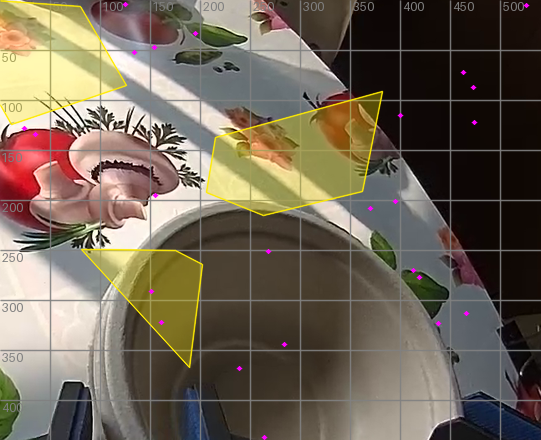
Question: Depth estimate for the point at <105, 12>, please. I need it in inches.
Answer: 13.8 inches.

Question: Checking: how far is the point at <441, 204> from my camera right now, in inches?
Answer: 40.4 inches.

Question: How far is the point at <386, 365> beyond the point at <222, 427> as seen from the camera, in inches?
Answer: 3.5 inches.

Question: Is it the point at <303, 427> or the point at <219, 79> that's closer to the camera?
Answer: The point at <303, 427>.

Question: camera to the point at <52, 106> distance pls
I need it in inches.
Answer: 10.0 inches.

